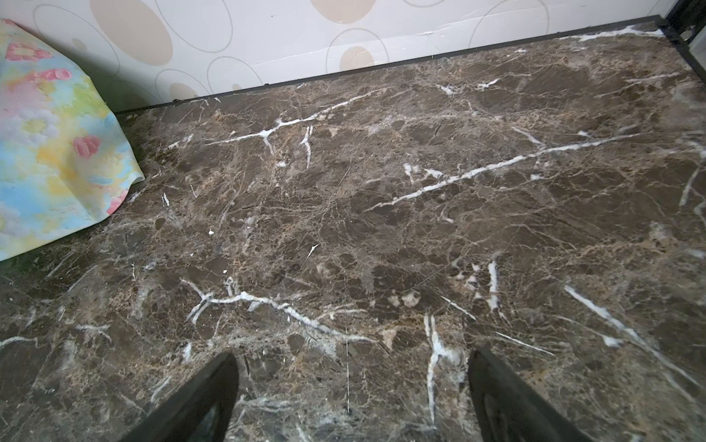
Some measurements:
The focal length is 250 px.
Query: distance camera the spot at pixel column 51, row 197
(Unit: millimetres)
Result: Around 332 millimetres
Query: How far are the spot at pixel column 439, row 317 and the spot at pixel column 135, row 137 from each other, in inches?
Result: Around 21.0 inches
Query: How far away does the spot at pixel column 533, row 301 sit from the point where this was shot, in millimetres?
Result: Around 207 millimetres
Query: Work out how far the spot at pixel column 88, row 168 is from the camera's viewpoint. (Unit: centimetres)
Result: Around 35.6 centimetres
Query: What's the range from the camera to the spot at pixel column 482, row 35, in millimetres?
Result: Around 369 millimetres
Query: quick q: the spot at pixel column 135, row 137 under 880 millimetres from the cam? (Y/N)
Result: Y
